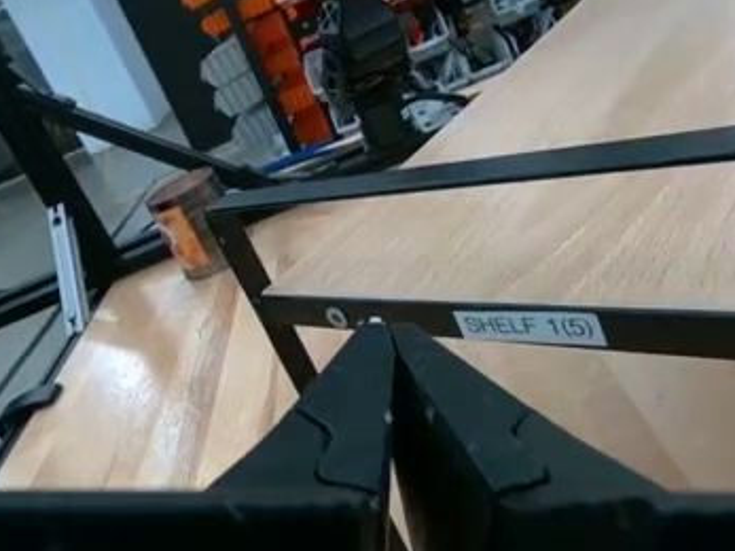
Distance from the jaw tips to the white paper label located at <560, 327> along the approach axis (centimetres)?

4.3 cm

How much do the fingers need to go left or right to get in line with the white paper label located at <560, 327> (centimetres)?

Right by 4.4 cm

